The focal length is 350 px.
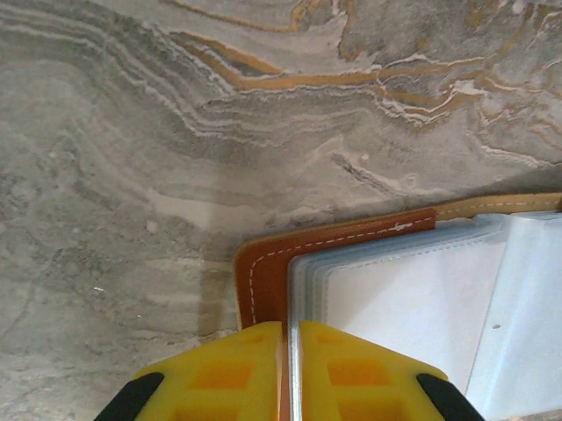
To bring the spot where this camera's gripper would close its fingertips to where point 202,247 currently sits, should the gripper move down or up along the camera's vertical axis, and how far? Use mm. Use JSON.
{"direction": "up", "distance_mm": 26}

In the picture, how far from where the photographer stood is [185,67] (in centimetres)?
6.6

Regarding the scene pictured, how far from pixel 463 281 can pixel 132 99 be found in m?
0.10

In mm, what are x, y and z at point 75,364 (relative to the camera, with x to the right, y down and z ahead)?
(-52, 38, 84)

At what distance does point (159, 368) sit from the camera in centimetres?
6.5

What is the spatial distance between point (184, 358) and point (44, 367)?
0.04 m

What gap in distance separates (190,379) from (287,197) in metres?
0.04

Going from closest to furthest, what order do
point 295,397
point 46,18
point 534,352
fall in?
point 46,18
point 295,397
point 534,352

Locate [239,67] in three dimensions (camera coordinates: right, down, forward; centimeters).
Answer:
(-0.9, -2.9, 6.9)

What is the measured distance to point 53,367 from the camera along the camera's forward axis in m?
0.08

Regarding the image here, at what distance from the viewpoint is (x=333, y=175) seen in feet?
0.28

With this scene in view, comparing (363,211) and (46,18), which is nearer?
(46,18)

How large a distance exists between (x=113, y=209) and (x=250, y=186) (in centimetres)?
3.0

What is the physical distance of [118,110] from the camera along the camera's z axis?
0.07m

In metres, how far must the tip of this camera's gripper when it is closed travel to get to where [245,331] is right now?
0.02

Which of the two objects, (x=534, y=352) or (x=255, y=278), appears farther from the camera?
(x=534, y=352)

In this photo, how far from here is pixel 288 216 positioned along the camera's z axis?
0.09m

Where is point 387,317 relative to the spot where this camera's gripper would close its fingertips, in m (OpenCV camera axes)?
(0.027, -0.005, 0.004)

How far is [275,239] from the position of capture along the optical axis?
84 millimetres

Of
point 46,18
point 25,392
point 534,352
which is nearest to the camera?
point 46,18

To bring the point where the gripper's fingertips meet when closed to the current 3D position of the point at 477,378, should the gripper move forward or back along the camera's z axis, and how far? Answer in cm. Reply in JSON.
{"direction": "forward", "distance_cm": 3.1}

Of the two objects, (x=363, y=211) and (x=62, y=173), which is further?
(x=363, y=211)

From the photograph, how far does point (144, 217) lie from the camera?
75mm

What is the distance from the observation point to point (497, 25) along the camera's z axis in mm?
83

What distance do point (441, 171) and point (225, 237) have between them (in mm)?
62

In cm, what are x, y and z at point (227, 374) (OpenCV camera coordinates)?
(-1.1, 3.2, 6.8)

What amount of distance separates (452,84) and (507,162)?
0.113 feet
